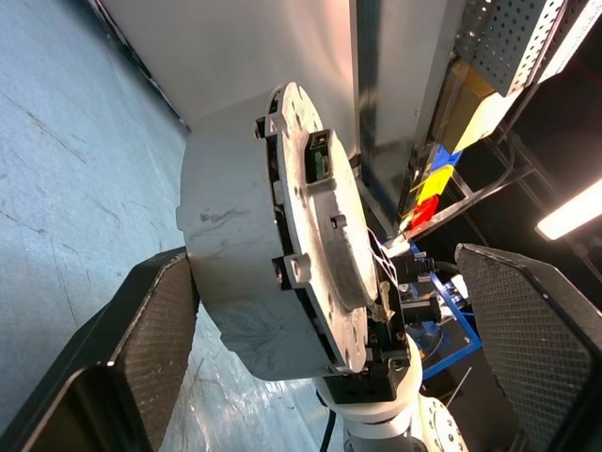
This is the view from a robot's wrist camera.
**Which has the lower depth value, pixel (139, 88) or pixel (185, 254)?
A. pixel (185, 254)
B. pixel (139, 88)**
A

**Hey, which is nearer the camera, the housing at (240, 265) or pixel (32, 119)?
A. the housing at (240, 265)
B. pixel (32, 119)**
A

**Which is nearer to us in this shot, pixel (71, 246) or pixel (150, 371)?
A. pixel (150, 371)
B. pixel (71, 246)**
A

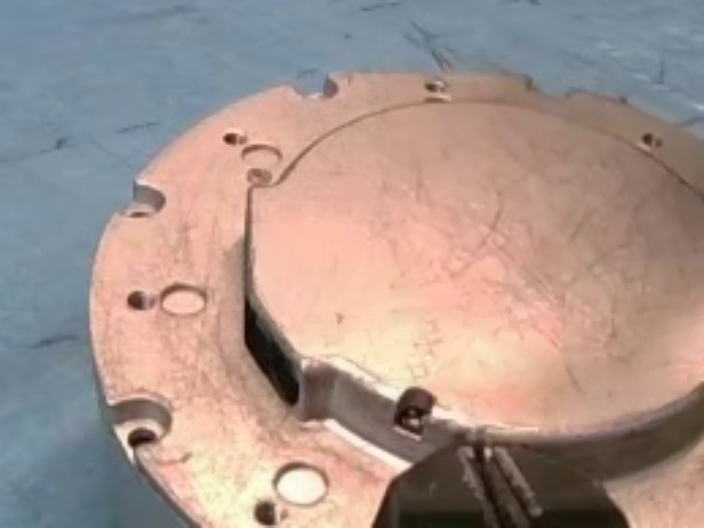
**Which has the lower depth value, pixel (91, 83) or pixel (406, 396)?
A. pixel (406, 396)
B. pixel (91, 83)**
A

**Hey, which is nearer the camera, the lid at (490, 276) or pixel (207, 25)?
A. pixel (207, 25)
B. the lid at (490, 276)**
B

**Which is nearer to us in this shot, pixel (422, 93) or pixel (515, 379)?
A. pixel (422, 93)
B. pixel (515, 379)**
B

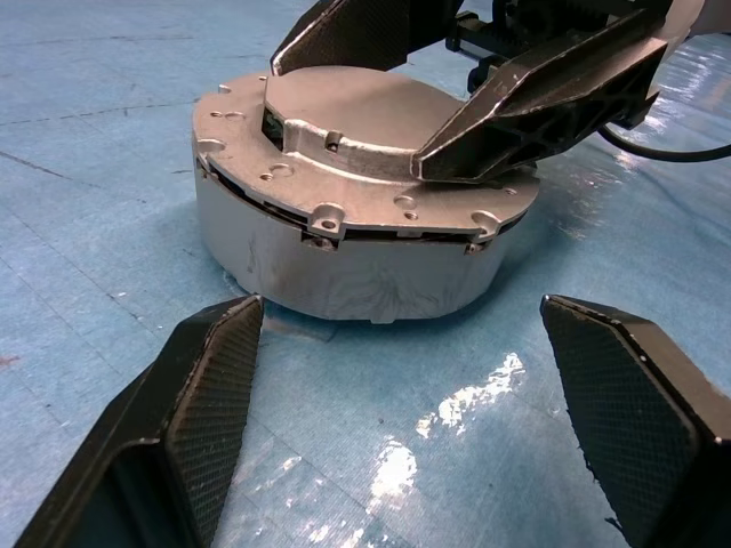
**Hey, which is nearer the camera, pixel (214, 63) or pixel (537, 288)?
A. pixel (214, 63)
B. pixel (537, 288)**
B

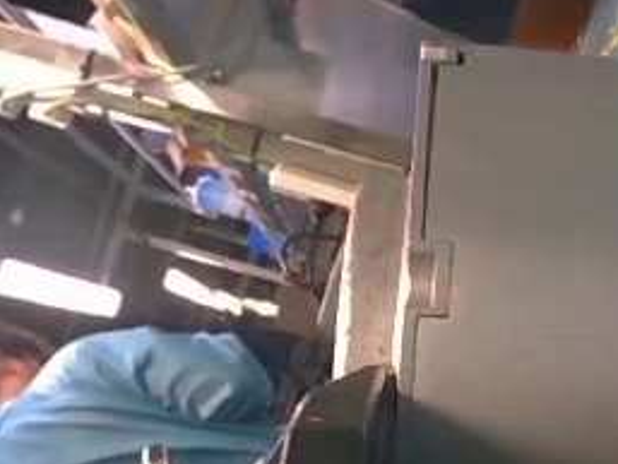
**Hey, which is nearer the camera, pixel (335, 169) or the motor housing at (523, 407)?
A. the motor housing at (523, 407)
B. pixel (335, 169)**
A

